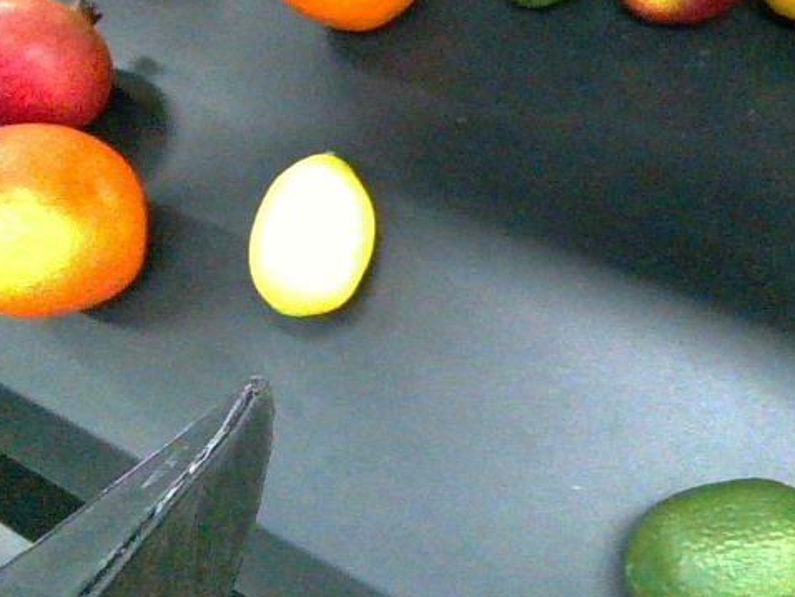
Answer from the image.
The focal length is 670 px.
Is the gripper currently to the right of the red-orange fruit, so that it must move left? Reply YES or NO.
YES
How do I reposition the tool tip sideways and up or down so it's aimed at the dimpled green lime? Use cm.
7.9 cm to the right, 13.3 cm down
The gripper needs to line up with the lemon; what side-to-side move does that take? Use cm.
8.5 cm to the left
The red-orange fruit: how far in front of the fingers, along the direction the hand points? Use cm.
about 18.1 cm
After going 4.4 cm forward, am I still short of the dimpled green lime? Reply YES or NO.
YES
